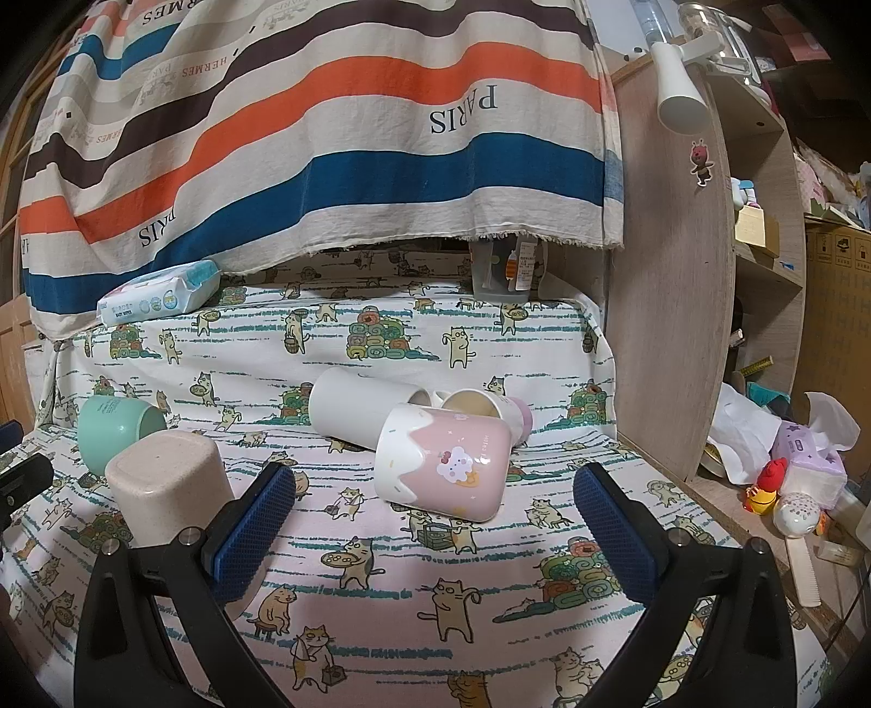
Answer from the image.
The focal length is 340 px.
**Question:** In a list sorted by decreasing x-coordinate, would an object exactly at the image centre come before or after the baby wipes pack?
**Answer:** Before

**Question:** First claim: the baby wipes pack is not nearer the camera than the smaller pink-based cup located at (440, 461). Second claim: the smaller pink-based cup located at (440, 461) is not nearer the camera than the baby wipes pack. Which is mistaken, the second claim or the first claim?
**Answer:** The second claim

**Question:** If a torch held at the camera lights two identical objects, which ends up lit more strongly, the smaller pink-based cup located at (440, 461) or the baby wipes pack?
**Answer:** The smaller pink-based cup

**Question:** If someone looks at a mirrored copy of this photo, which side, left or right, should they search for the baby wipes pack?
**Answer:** Right

